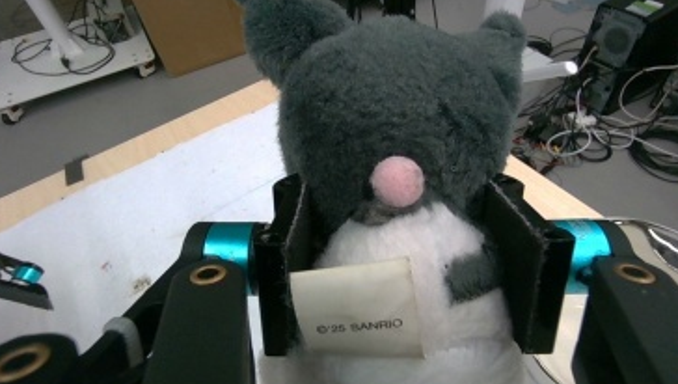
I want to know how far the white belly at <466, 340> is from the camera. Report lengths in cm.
7.3 cm
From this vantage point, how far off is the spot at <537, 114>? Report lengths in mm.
1363 mm
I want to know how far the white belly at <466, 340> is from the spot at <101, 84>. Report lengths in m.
2.163 m
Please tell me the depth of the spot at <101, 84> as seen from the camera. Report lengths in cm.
186.1 cm
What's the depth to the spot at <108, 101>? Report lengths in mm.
1766 mm
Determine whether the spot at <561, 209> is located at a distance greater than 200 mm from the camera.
Yes
